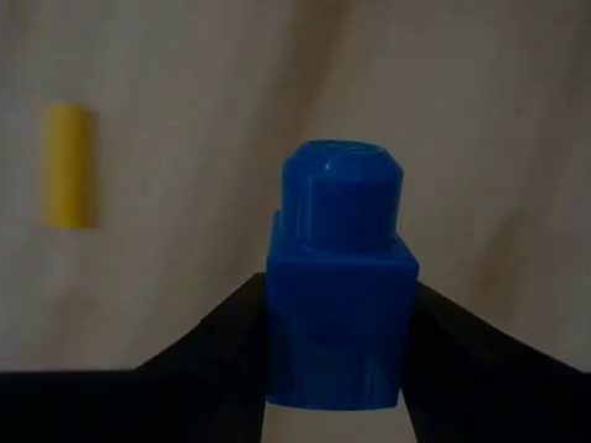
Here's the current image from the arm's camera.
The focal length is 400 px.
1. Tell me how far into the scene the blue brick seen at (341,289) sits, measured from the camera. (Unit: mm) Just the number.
81
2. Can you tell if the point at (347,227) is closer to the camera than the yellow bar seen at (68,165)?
yes
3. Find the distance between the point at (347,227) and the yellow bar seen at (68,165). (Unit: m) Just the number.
0.222
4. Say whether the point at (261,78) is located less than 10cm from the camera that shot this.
no
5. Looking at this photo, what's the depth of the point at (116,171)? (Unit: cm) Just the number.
24.9
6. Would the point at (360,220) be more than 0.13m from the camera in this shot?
no
